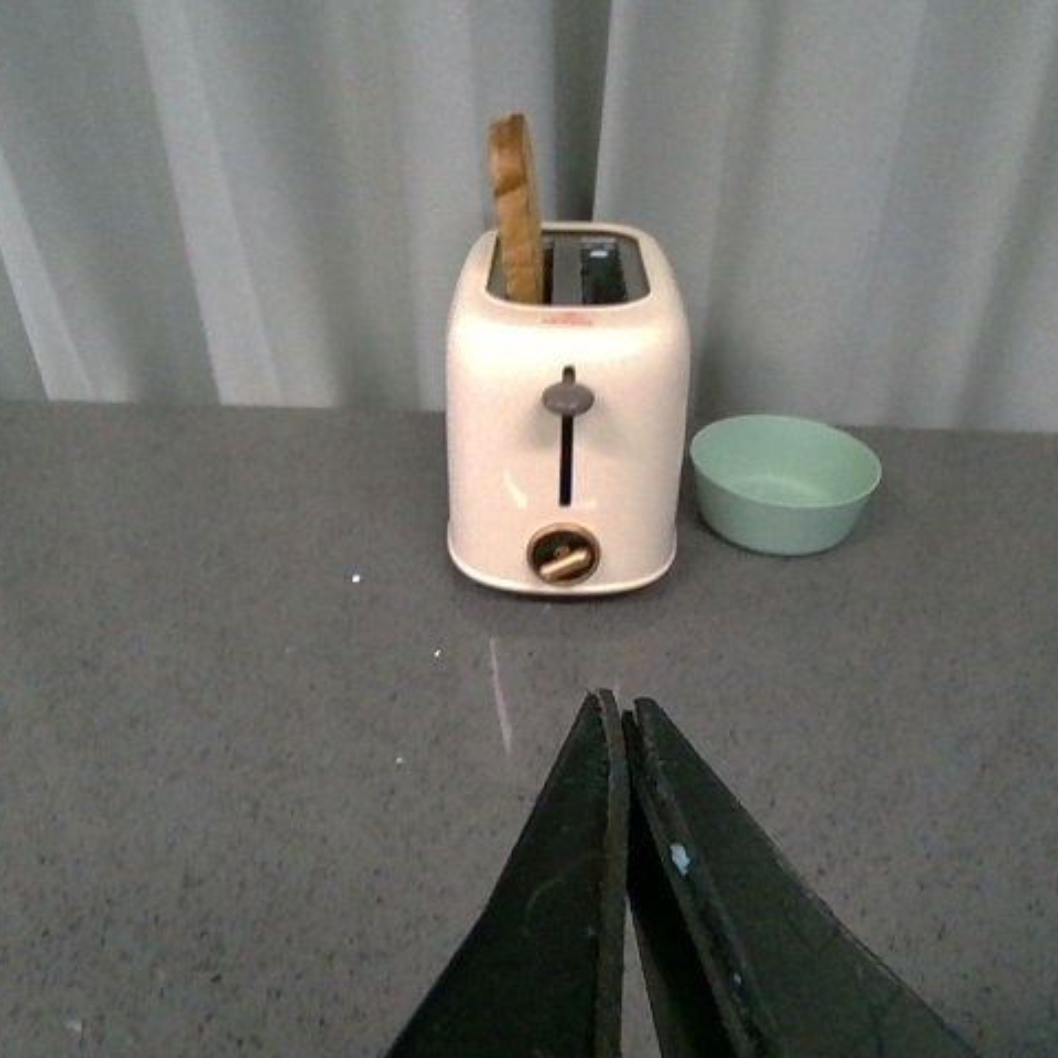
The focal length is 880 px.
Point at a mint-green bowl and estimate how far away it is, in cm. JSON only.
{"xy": [787, 483], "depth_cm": 62.0}
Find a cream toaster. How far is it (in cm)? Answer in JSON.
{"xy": [567, 386], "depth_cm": 40.8}
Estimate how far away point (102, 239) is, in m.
0.668
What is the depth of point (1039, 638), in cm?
48.9
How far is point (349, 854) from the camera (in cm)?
36.3
